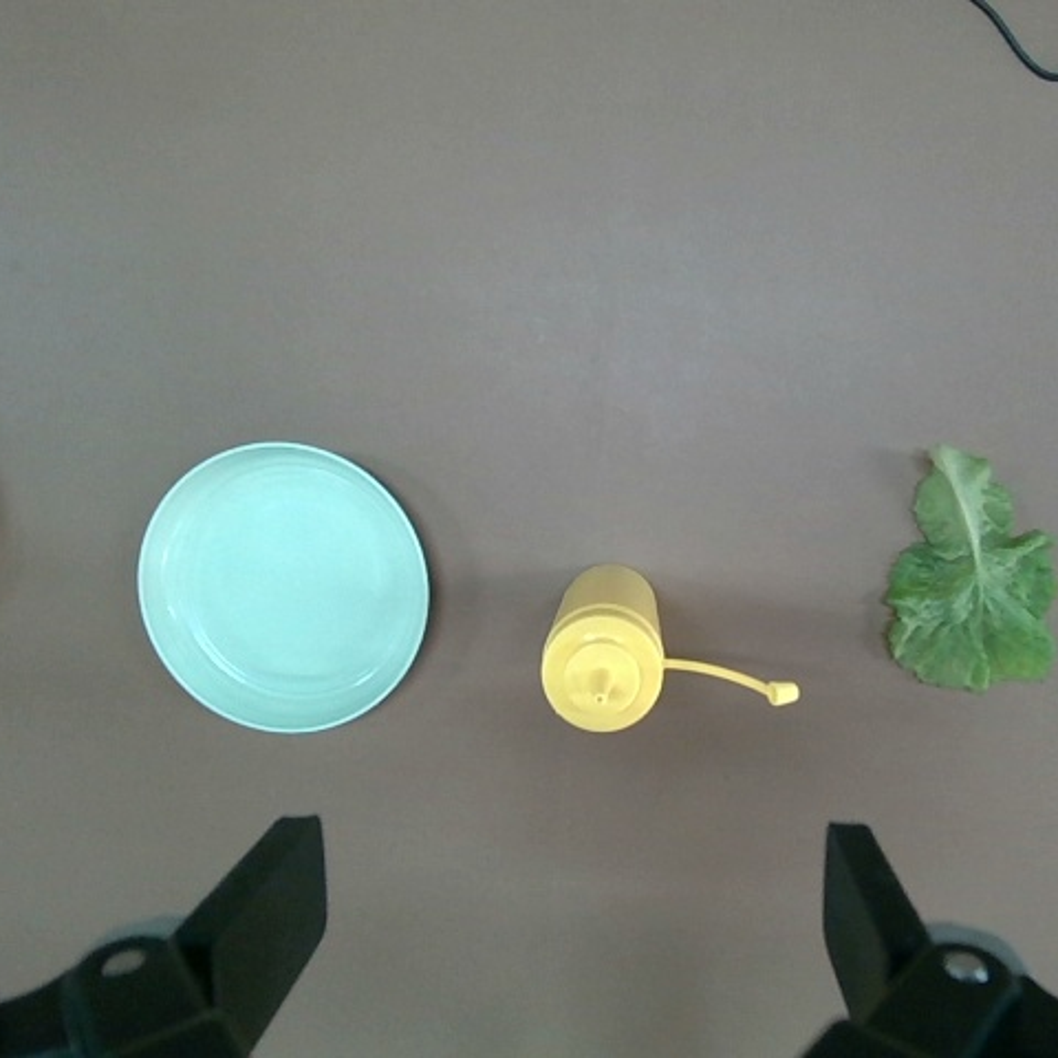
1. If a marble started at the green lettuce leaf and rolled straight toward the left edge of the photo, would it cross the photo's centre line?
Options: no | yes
yes
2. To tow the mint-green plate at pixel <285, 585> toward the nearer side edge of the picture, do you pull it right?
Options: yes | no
no
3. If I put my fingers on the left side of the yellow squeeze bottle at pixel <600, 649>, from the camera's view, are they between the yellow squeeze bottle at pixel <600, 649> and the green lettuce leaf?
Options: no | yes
no
